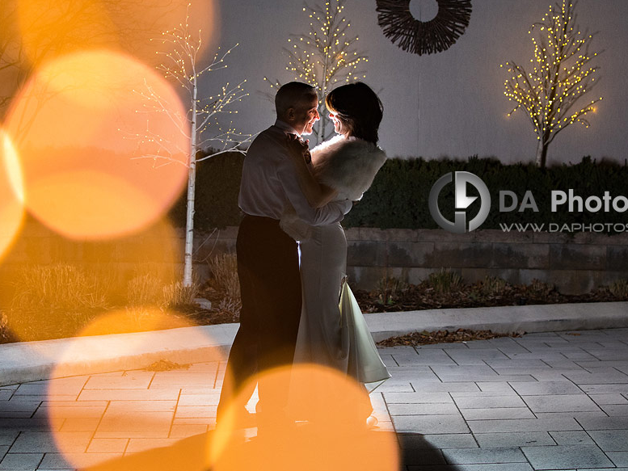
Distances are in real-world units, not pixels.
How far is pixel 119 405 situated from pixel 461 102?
302 inches

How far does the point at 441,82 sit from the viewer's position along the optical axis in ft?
36.8

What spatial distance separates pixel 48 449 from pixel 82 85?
23.0ft

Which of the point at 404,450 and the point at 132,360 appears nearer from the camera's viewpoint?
the point at 404,450

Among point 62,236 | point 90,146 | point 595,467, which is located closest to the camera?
point 595,467

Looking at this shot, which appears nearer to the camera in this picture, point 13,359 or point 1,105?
point 13,359

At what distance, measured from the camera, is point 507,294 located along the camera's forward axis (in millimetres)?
8915

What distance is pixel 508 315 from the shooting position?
7530 millimetres

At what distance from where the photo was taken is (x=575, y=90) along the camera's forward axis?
37.1ft

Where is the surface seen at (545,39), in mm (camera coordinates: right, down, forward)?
(3092, -2638, 11229)

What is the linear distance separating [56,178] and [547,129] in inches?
255

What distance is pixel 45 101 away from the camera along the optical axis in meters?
10.1

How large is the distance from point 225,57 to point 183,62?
656mm

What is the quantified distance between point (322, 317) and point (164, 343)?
2.37 metres

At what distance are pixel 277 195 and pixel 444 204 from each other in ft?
18.5

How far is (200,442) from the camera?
4.17m

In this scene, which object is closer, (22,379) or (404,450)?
(404,450)

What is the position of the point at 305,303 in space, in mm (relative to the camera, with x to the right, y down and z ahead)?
(-45, 331, 4049)

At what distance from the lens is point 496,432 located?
4.48m

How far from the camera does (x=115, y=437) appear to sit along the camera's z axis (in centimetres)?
423

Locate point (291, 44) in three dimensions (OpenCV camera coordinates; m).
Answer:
(-0.30, -2.54, 10.91)

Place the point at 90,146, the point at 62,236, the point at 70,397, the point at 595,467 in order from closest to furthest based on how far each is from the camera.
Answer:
the point at 595,467 → the point at 70,397 → the point at 62,236 → the point at 90,146

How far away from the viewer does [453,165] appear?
9586mm
